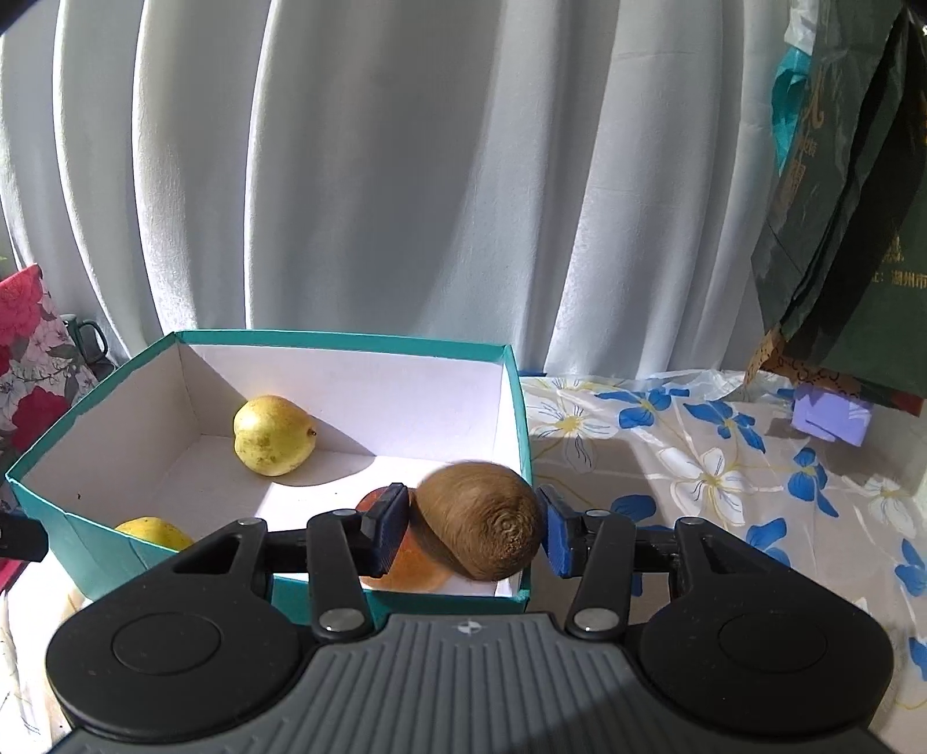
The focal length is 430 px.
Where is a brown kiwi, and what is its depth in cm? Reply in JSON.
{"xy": [478, 519], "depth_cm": 11.2}
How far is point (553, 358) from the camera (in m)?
0.50
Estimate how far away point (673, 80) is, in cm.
31.2
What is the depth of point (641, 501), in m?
0.32
